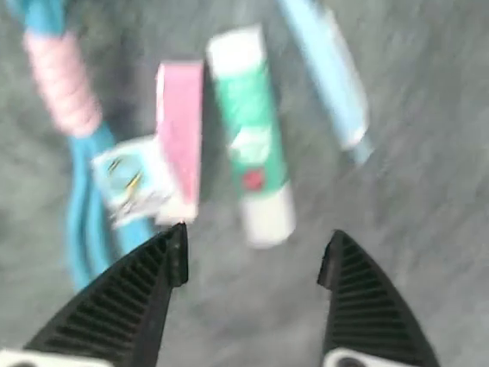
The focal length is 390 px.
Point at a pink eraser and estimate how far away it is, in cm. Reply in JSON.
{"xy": [179, 89], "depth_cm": 14.0}
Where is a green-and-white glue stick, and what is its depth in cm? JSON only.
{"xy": [236, 54], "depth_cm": 13.9}
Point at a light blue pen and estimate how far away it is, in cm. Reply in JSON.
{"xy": [311, 22], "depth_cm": 14.5}
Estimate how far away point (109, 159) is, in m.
0.14
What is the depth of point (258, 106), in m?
0.14
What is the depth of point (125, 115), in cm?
15.6
